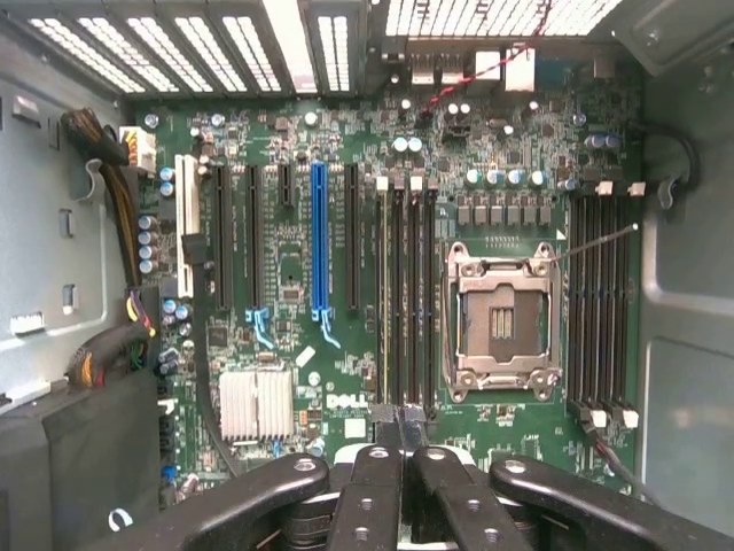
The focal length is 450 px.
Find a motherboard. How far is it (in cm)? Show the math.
Pixel: (391, 234)
Edge pixels: (145, 276), (638, 276)
Span in the image = 638 − 145 = 493 px
Actual span ≈ 32.0 cm
Distance from the camera = focal length × actual span / span in the image = 450 × 32.0 / 493 = 29.2 cm
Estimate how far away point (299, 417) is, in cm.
29.4
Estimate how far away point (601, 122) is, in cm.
28.9
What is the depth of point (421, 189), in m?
0.27
